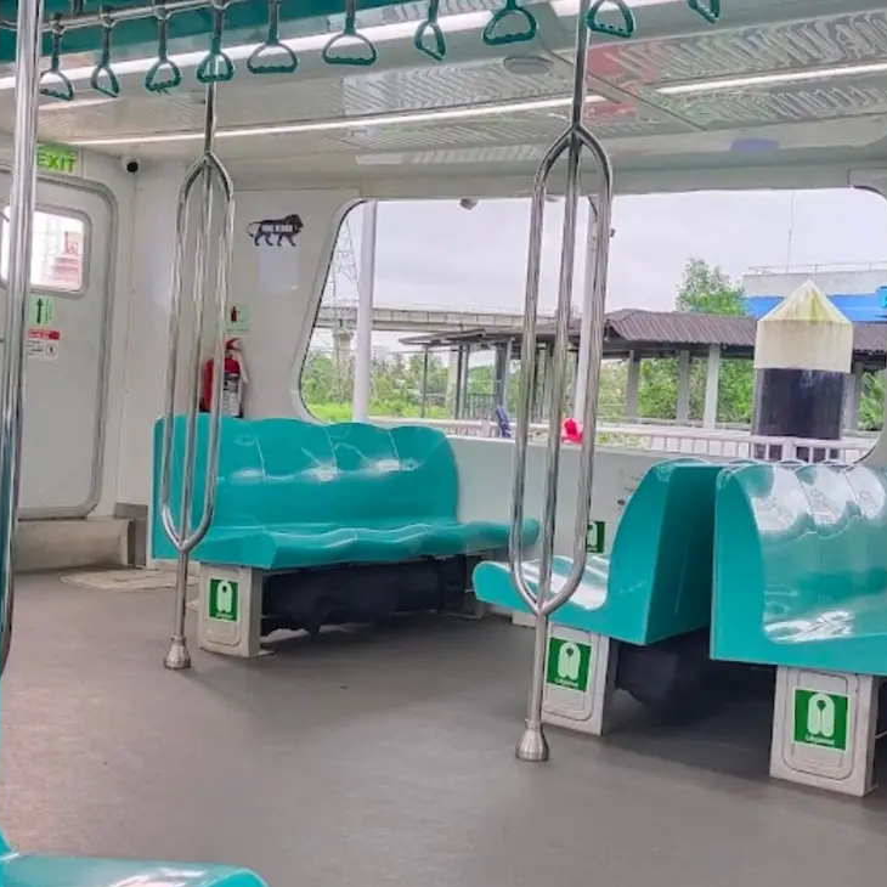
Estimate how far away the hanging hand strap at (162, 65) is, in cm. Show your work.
Edges: (167, 0), (151, 92)
Real span ≈ 28.8 cm
Span in pixels = √((167 − 151)² + (92 − 0)²) = 93 px
Focal length ≈ 1300 px
Distance from the camera = focal length × real span / span in pixels = 1300 × 28.8 / 93 = 402.6 cm
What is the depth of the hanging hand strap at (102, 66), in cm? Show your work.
Edges: (100, 11), (109, 99)
Real span ≈ 24.6 cm
Span in pixels = √((109 − 100)² + (99 − 11)²) = 88 px
Distance from the camera = focal length × real span / span in pixels = 1300 × 24.6 / 88 = 363.4 cm
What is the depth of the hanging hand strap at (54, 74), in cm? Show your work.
Edges: (54, 16), (68, 101)
Real span ≈ 32.8 cm
Span in pixels = √((68 − 54)² + (101 − 16)²) = 86 px
Distance from the camera = focal length × real span / span in pixels = 1300 × 32.8 / 86 = 495.8 cm
